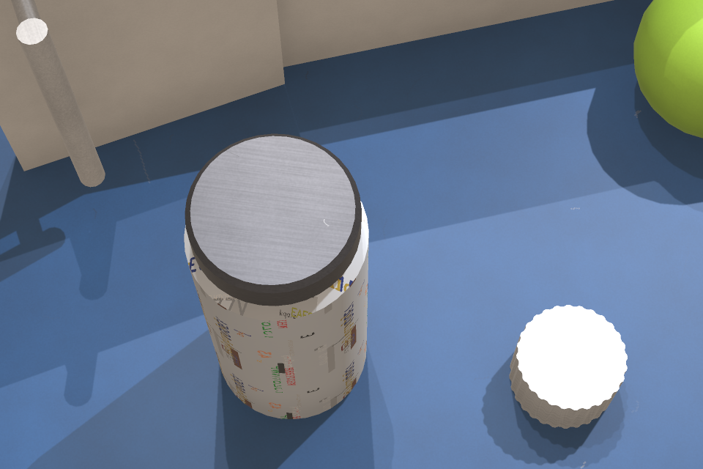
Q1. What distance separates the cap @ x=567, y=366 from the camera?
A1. The range from the camera to the cap @ x=567, y=366 is 503 mm.

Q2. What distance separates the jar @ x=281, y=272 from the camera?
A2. The range from the camera to the jar @ x=281, y=272 is 398 mm.

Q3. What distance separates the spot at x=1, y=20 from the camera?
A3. The range from the camera to the spot at x=1, y=20 is 471 mm.

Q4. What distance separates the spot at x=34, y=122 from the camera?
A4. The range from the camera to the spot at x=34, y=122 is 536 mm.

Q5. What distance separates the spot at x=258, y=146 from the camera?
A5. The range from the camera to the spot at x=258, y=146 is 416 mm.

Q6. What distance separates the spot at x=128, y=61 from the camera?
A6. The range from the camera to the spot at x=128, y=61 is 524 mm.

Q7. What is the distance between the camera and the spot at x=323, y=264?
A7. The distance from the camera to the spot at x=323, y=264 comes out to 399 mm.

